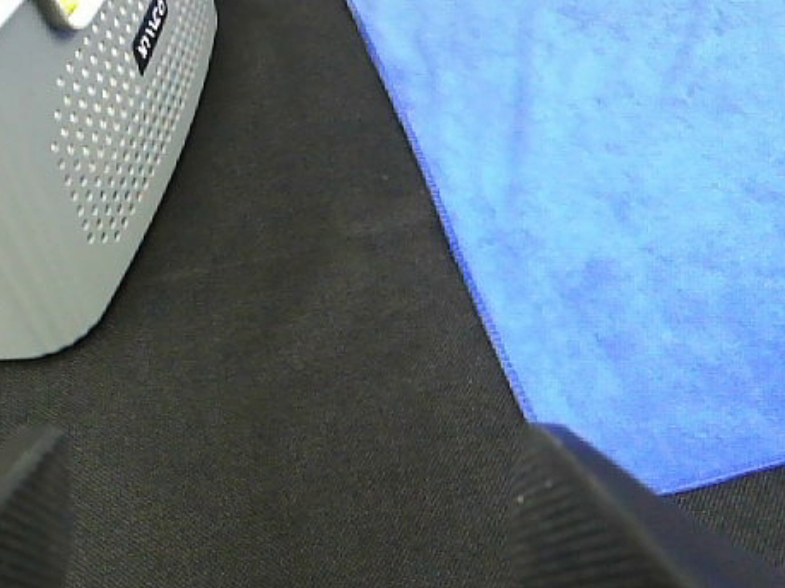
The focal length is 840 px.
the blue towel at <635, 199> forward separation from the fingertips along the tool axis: 35.1 cm
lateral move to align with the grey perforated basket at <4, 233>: Left by 12.1 cm
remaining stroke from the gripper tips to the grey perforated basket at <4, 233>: 25.0 cm
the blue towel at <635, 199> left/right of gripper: Right
